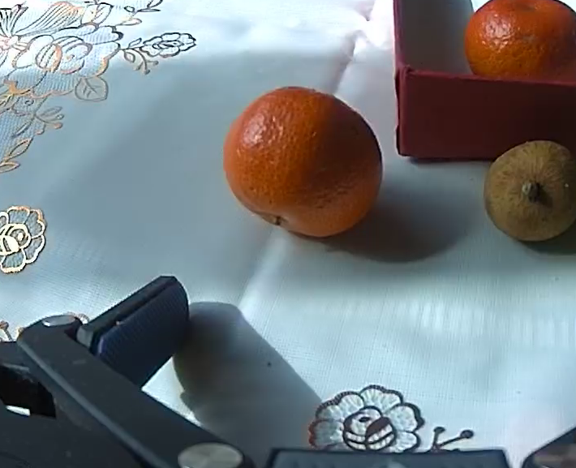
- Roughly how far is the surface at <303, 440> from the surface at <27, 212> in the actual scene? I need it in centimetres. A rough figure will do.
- That's roughly 12 cm.
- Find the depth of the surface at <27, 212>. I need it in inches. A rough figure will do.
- It's 8 in away.
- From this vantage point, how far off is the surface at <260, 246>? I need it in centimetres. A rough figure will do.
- Looks like 18 cm.
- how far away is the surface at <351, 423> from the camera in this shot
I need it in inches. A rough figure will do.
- Around 5 in.
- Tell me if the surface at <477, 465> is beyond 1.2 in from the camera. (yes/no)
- yes
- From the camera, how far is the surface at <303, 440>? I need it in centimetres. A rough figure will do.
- It's roughly 13 cm from the lens.
